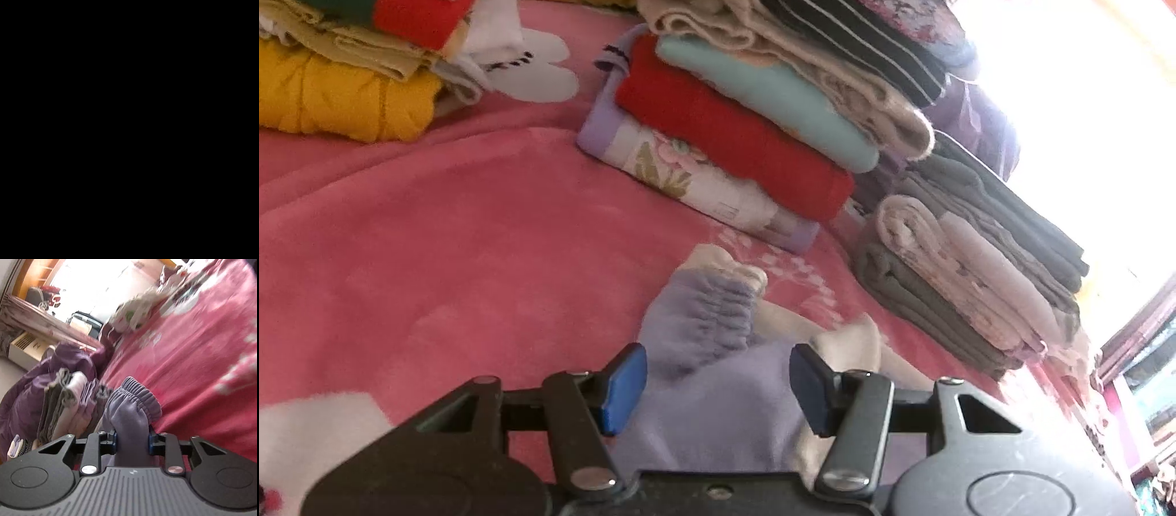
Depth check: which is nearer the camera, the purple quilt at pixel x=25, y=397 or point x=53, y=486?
point x=53, y=486
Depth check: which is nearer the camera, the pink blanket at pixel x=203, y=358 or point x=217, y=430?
point x=217, y=430
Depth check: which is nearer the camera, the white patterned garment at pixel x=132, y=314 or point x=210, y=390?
point x=210, y=390
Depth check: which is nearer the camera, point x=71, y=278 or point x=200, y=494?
point x=200, y=494
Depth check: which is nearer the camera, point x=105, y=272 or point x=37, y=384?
point x=37, y=384
